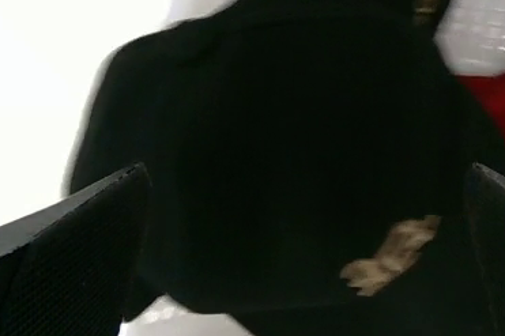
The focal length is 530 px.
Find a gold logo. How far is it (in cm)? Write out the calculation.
Location: (369, 275)
Endpoints: (354, 286), (438, 216)
Span in the image = √((438 - 354)² + (286 - 216)²) = 109 px
Physical span ≈ 4.6 cm
Depth = focal length · physical span / span in the image = 530 · 4.6 / 109 = 22.4 cm
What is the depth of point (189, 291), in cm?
18.9
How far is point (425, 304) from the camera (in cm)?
26.8
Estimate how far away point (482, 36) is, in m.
0.326
